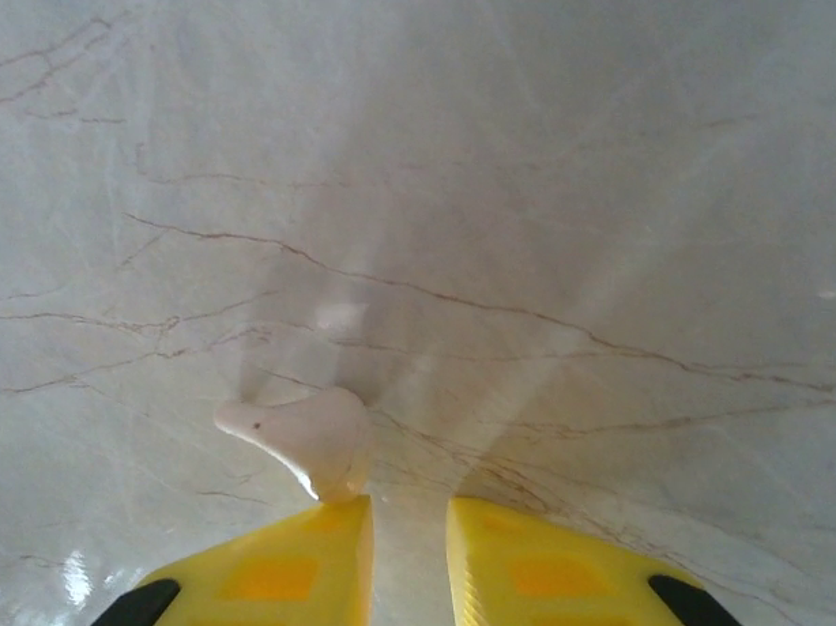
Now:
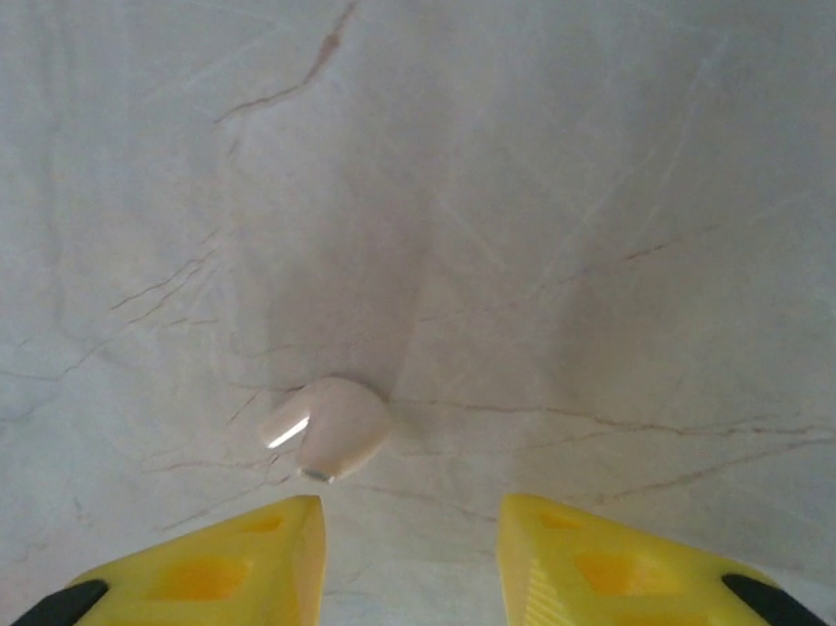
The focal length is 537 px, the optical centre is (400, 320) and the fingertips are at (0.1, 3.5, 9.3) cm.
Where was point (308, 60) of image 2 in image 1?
out of view
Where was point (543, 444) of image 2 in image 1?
[518, 356]
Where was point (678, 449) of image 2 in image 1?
[675, 389]
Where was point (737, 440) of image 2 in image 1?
[748, 387]
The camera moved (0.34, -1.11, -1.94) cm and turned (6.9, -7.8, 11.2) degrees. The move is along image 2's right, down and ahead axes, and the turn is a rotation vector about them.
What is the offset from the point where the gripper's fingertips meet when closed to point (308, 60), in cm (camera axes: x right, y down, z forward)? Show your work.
Match in image 1: out of view, so can't triangulate
Depth ~ 7.5 cm
Right of the camera = (x - centre x) * depth / focal length = (308 - 400) * 7.5 / 537 = -1.3 cm
Down from the camera = (y - centre y) * depth / focal length = (60 - 320) * 7.5 / 537 = -3.6 cm
From the fingertips = (right, down, depth) - fingertips = (-1.3, -3.6, 7.5) - (0.1, 3.5, 9.3) = (-1.4, -7.1, -1.8) cm
Would the fingertips close on that exact spot? no
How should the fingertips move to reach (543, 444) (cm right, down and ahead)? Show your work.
Match in image 1: (518, 356)
Lens distortion: small
Without the rotation = (518, 356) rotated by (-6.9, 7.8, -11.2) degrees = (611, 392)
Shift in x = 611 - 543 = 68 px
Pixels from centre = 611 - 400 = 211 px
Depth = (focal length * move right - pixels from centre * move ahead) / shift = (537 * 0.34 - 211 * (-1.94)) / 68 = (182.58 - (-409.34)) / 68 = 591.92 / 68 = 8.7 cm
Right of the camera = (x - centre x) * depth / focal length = (543 - 400) * 8.7 / 537 = 2.3 cm
Down from the camera = (y - centre y) * depth / focal length = (444 - 320) * 8.7 / 537 = 2.0 cm
From the fingertips = (right, down, depth) - fingertips = (2.3, 2.0, 8.7) - (0.1, 3.5, 9.3) = (2.2, -1.5, -0.6) cm
Would the fingertips close on that exact spot? maybe
